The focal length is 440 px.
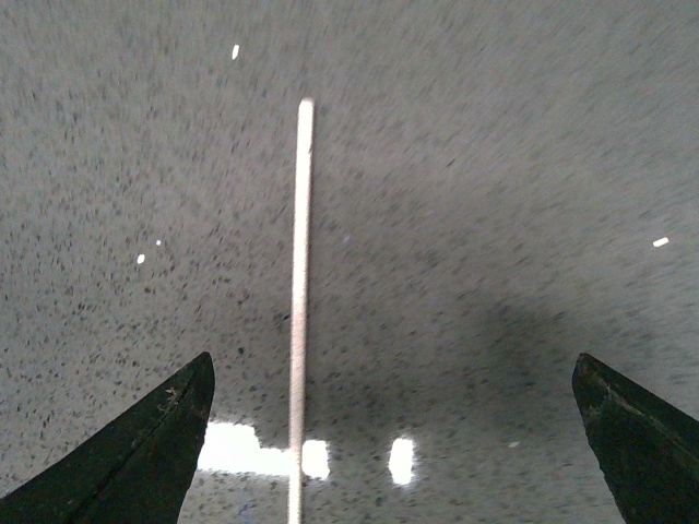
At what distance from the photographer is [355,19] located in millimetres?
219

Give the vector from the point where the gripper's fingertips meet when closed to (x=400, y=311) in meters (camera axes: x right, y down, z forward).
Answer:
(0.015, -0.003, 0.094)

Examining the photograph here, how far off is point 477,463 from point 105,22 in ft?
0.92

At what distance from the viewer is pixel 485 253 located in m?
0.20

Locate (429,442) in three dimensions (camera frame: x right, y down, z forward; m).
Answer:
(0.034, 0.075, 0.185)

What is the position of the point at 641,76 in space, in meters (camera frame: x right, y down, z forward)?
(0.142, -0.093, 0.210)

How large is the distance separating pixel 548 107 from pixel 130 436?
218mm

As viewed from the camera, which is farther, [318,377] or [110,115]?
[110,115]

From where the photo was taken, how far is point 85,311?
19.8cm

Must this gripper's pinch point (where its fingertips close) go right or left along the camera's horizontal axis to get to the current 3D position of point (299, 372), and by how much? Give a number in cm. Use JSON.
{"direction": "left", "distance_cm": 3.0}

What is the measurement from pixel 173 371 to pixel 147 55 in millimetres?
159

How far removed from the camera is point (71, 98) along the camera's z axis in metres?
0.22

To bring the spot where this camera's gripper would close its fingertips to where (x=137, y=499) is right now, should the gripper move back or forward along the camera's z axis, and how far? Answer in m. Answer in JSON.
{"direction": "back", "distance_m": 0.030}

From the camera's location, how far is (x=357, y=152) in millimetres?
207

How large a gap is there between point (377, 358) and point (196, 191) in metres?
0.12

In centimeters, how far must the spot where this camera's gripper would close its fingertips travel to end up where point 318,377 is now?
9.7

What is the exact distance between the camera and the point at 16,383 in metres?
0.19

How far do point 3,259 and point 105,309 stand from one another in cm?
5.7

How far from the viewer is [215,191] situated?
0.673 ft

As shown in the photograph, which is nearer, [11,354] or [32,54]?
[11,354]

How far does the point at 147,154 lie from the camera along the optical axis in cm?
21.0

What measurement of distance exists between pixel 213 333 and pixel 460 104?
0.16 metres

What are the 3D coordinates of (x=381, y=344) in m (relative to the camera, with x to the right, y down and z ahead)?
(0.014, 0.034, 0.192)

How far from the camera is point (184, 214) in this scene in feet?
0.67
